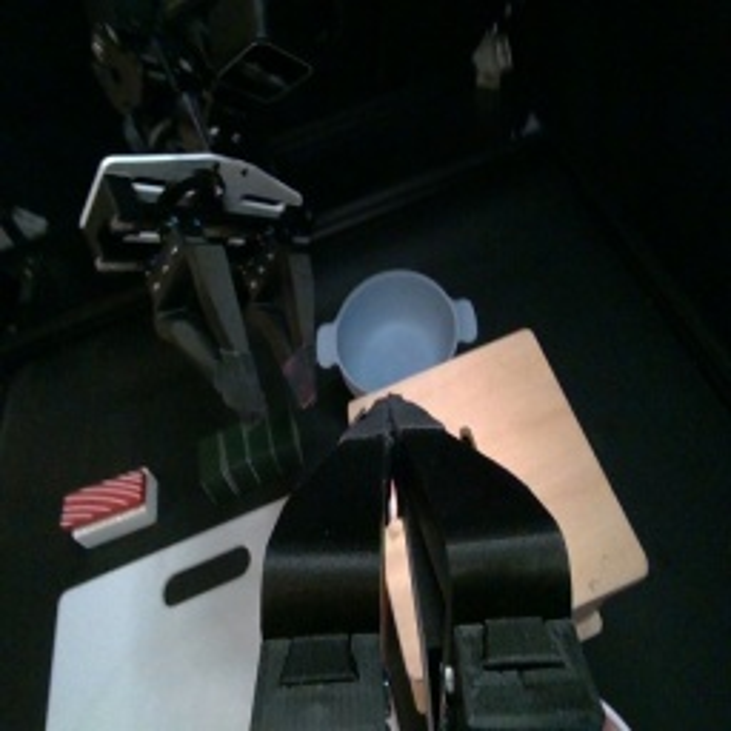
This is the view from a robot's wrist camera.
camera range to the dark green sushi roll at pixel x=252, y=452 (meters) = 0.419
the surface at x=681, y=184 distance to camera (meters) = 0.431
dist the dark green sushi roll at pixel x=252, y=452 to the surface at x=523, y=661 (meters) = 0.375
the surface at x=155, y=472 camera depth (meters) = 0.469
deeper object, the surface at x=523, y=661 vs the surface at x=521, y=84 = surface at x=521, y=84
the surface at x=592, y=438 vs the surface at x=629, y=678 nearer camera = surface at x=629, y=678
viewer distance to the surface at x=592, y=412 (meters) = 0.423
